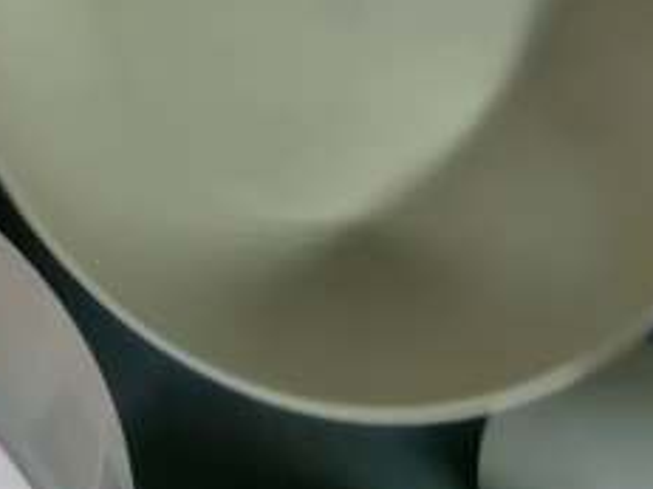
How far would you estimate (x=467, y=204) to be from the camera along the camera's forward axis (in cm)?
25.7

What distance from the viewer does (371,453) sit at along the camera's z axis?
0.252 m

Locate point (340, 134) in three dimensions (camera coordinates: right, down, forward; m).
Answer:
(0.003, -0.029, 0.246)

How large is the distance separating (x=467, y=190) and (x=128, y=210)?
9.6cm

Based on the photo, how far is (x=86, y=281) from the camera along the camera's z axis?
0.170 metres

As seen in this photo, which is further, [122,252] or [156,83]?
[156,83]

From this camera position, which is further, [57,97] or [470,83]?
[470,83]

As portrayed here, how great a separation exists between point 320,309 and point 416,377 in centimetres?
3.1

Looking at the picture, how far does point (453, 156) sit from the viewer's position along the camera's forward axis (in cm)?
25.9

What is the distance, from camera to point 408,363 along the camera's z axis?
0.696ft

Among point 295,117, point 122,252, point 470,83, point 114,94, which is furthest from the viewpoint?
point 470,83

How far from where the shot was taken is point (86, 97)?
20.7cm

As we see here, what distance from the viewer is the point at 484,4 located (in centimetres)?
26.3

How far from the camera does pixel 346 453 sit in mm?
249

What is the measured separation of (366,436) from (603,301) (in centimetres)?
6.9

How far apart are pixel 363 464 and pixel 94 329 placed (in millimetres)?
83

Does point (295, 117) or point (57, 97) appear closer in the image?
point (57, 97)

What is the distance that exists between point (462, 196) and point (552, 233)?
25mm

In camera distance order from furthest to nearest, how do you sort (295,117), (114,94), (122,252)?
(295,117)
(114,94)
(122,252)

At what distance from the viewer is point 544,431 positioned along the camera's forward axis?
0.820 ft

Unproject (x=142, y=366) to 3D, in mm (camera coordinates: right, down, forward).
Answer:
(-46, 30, 225)

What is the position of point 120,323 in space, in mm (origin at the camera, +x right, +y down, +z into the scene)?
(-51, 20, 223)

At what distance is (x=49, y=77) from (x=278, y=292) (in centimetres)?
7.5
